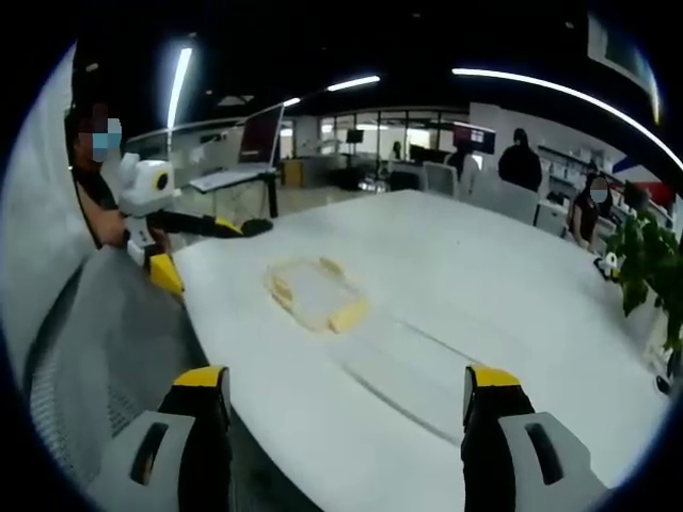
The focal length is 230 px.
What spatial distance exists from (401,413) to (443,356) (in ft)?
0.31

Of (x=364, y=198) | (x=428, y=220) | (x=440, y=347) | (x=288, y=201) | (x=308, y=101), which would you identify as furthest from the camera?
(x=308, y=101)

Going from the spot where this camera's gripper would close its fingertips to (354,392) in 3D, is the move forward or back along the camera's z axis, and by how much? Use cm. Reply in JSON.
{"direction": "forward", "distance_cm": 7.7}

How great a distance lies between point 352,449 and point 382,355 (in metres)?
0.12

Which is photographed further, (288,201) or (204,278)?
(288,201)

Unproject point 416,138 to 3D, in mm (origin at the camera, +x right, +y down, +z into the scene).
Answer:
(1815, -3134, 4906)

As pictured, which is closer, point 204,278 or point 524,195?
point 204,278

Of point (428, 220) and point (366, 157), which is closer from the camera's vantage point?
point (428, 220)

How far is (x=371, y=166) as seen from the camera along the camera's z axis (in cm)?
514.3

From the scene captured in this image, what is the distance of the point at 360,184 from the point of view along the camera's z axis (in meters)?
5.16

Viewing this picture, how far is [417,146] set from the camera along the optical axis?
4.66 m

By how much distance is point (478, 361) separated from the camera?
8.92 inches

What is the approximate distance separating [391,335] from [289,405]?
15.3 centimetres

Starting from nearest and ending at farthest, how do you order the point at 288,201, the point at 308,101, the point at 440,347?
the point at 440,347
the point at 288,201
the point at 308,101

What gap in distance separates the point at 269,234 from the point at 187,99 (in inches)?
229.48

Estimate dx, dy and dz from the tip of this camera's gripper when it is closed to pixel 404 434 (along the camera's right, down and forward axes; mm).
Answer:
(44, 104, 31)

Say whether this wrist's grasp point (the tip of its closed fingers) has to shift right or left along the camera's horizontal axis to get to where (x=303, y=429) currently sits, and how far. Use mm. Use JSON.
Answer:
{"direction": "left", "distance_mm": 49}

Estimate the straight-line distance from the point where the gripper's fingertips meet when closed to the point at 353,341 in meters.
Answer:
0.15

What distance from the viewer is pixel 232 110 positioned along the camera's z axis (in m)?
4.41

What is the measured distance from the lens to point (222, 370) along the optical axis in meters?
0.09

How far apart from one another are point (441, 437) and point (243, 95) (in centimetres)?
636.5

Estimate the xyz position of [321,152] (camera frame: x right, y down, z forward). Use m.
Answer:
(-0.593, -2.811, 5.283)

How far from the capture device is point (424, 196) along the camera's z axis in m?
1.09

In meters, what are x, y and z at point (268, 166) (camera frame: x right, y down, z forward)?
(-0.254, -0.316, 0.675)

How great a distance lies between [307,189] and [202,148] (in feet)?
9.79

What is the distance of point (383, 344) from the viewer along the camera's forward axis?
263 millimetres

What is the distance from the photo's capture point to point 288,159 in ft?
16.26
